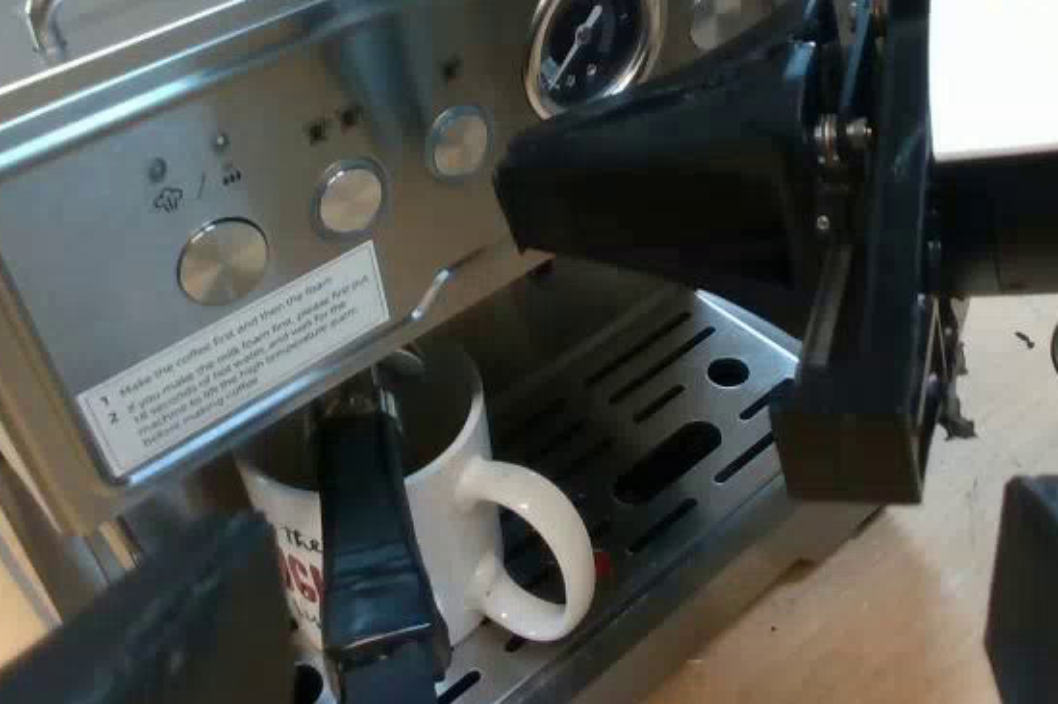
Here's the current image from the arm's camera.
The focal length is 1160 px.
**Work out how long the pale sticker is.**
6.8 cm

**Is the drip tray or is the pale sticker the farther one from the camera?**
the drip tray

